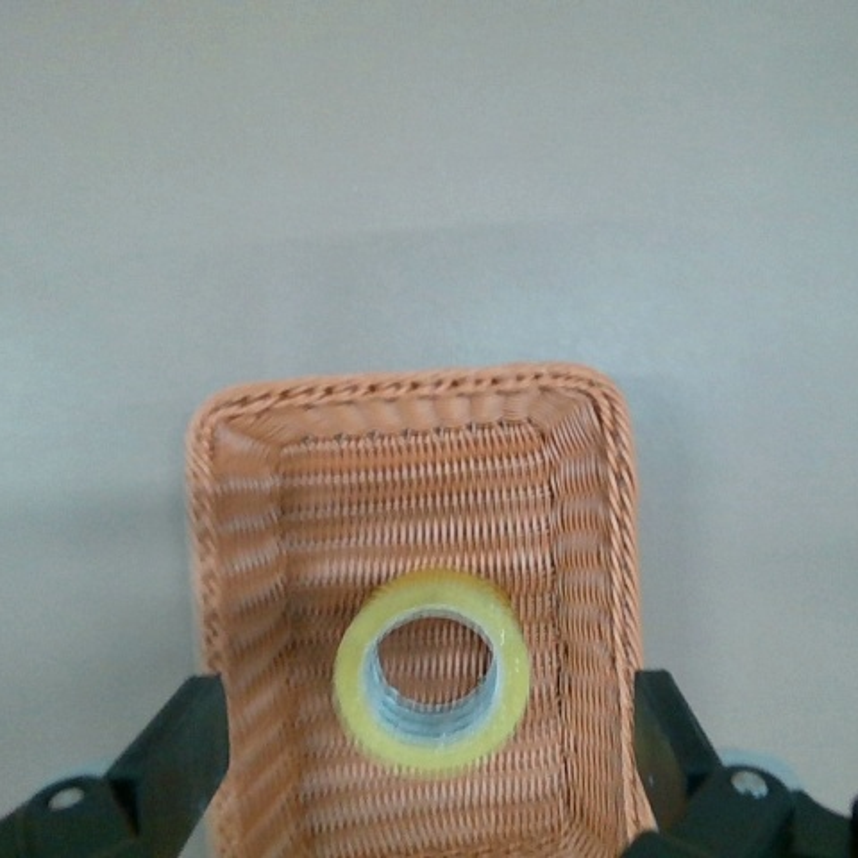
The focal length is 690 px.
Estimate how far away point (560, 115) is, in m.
0.437
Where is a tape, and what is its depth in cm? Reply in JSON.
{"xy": [435, 751], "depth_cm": 40.2}
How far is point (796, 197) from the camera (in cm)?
44.2
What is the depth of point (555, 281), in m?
0.438
